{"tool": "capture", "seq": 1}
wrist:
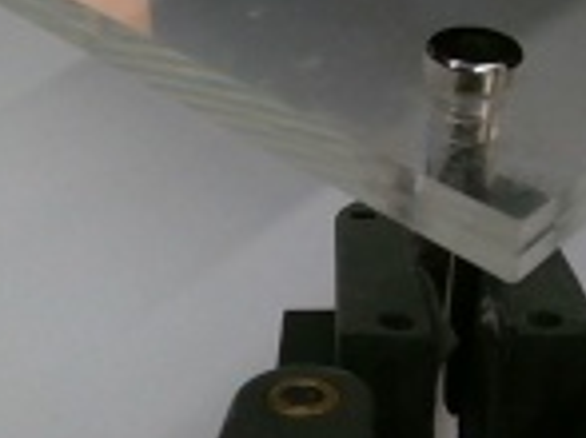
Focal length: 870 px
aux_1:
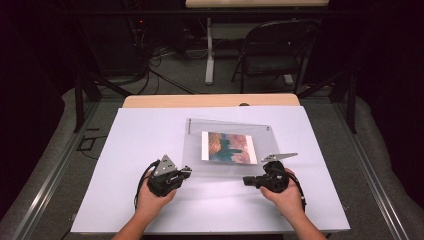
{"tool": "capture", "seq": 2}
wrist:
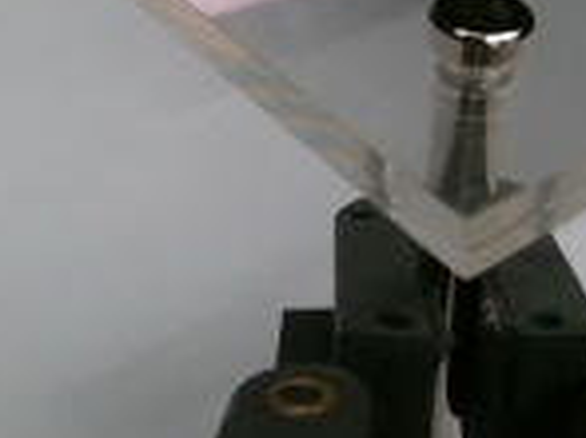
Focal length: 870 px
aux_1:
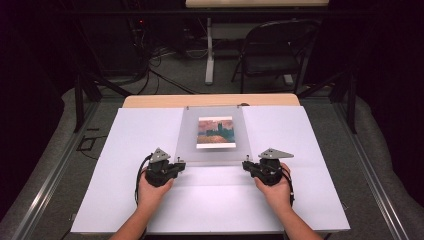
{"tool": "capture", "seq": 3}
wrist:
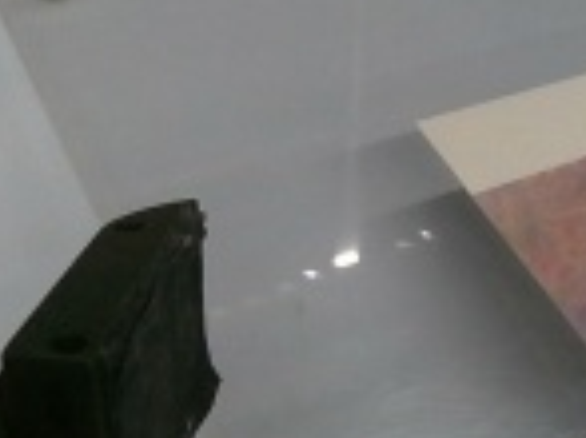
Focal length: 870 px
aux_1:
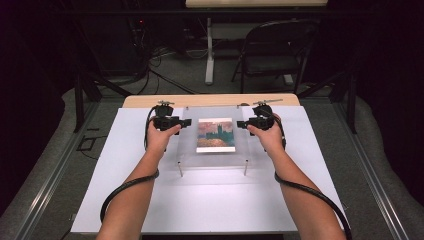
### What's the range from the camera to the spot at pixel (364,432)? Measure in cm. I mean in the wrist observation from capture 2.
6.8

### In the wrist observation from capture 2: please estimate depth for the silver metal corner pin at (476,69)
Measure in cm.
8.3

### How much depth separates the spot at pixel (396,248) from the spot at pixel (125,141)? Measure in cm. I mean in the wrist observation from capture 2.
7.0

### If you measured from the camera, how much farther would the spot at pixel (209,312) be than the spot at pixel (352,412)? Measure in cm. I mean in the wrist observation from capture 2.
7.5

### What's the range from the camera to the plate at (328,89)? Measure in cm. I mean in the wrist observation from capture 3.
21.4

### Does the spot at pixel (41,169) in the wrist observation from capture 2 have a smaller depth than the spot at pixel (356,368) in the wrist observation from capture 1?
no

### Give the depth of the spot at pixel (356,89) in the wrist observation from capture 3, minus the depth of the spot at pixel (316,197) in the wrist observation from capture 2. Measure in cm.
5.3

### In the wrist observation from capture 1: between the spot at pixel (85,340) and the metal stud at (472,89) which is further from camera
spot at pixel (85,340)

